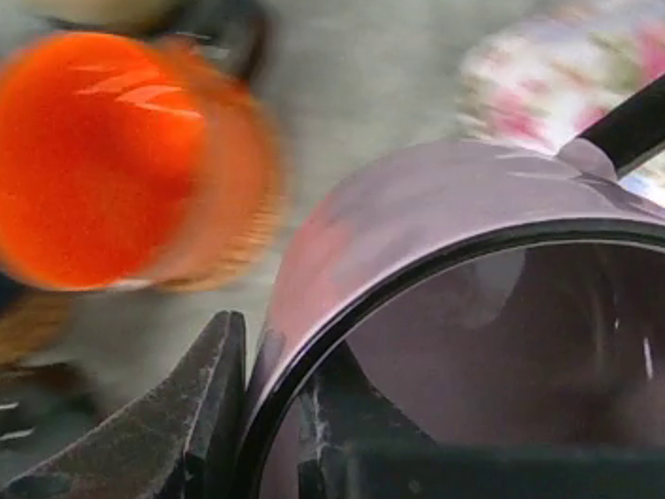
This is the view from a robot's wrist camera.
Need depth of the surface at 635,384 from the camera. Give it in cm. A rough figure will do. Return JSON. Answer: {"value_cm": 16}
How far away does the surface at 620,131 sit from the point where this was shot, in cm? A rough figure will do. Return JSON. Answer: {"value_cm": 14}
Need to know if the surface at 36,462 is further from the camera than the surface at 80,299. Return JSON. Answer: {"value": false}
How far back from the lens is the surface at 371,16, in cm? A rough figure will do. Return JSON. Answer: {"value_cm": 34}
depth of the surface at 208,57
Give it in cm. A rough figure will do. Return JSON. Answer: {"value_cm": 27}
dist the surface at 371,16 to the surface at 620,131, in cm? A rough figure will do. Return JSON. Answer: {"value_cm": 21}
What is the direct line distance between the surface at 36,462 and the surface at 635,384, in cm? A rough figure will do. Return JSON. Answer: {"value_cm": 21}
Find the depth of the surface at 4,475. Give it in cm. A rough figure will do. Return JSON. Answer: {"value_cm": 28}
